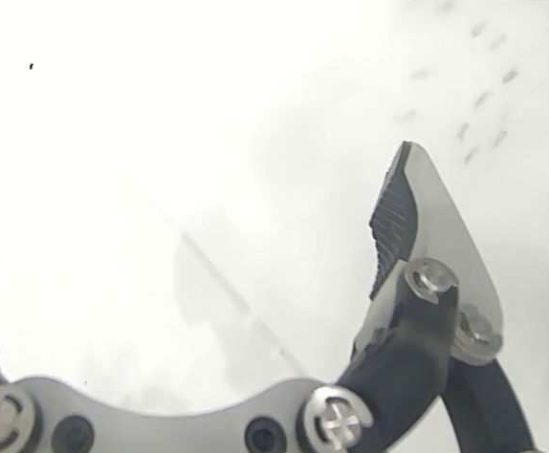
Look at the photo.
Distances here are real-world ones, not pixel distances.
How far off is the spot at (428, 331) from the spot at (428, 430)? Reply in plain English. That's roughly 13.2 centimeters.
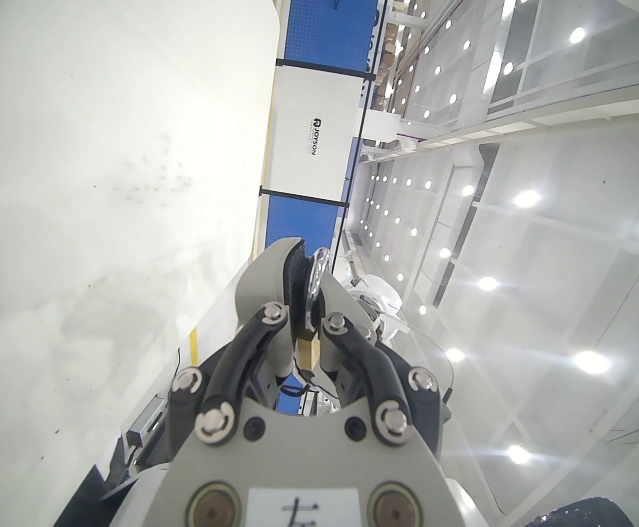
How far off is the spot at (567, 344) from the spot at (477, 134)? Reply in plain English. That's roughly 710.1 centimeters.
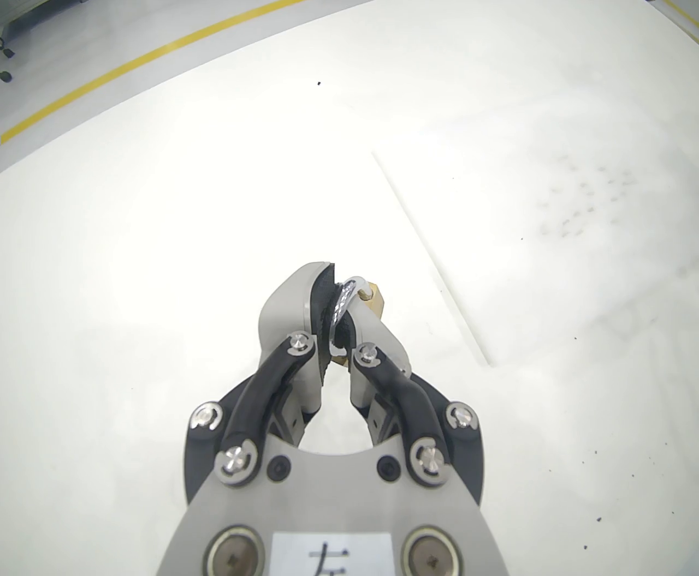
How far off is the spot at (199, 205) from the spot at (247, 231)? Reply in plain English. That's roughly 4.8 centimeters.
